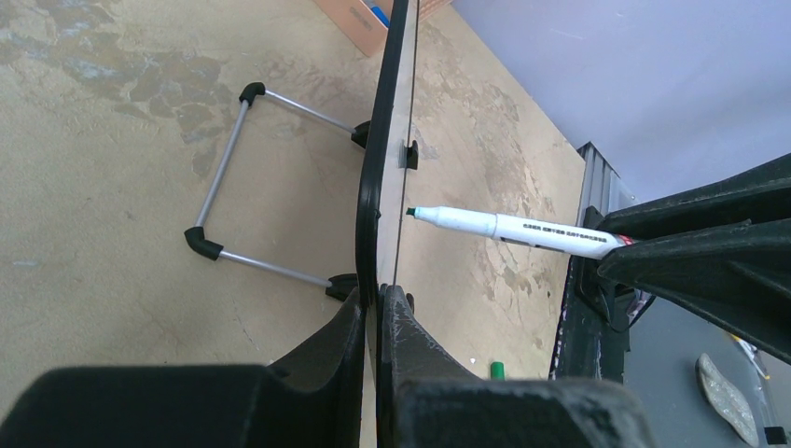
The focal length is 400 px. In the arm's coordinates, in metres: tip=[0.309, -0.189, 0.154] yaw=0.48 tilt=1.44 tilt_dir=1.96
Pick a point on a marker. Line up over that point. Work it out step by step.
Marker: pixel (572, 240)
Going straight down, the gripper lands at: (258, 373)
Gap right in the image ~ 0.048 m
Gap up in the image ~ 0.014 m
Image right, in the arm's axes = (cos(yaw), sin(yaw)) = (cos(0.48), sin(0.48)) = (0.887, 0.462)
Image up, in the arm's axes = (-sin(yaw), cos(yaw)) = (-0.462, 0.887)
Move = gap right * image right + gap up * image up = 0.048 * (0.887, 0.462) + 0.014 * (-0.462, 0.887) = (0.036, 0.035) m
Goal = tip + move = (0.309, -0.189) + (0.036, 0.035) = (0.345, -0.154) m
Length of the move = sqrt(0.036**2 + 0.035**2) = 0.050 m
Already lined up (within 0.02 m)? 0.050 >= 0.02, so no
